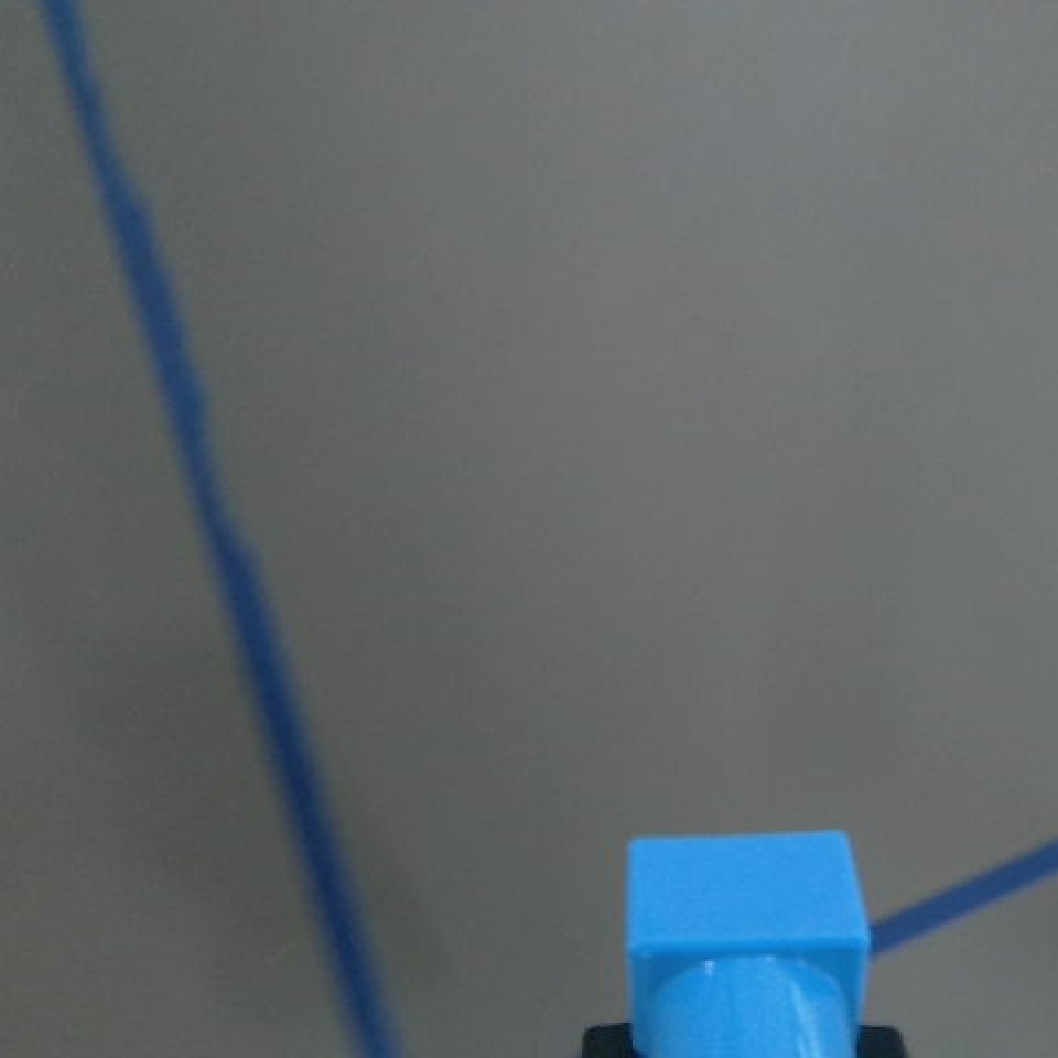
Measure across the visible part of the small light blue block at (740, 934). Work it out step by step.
Physical size ≈ 3.6 cm
Edge pixels: (626, 942), (866, 927)
Size in the image = √((866 - 626)² + (942 - 927)²) = 240 px
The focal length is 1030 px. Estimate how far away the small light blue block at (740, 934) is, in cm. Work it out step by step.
Depth = focal length · physical size / size in the image = 1030 · 3.6 / 240 = 15.4 cm
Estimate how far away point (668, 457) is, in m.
0.35
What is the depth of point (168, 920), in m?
0.29
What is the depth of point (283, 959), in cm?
29.9
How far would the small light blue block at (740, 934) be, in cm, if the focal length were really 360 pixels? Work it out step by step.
Depth = focal length · physical size / size in the image = 360 · 3.6 / 240 = 5.4 cm
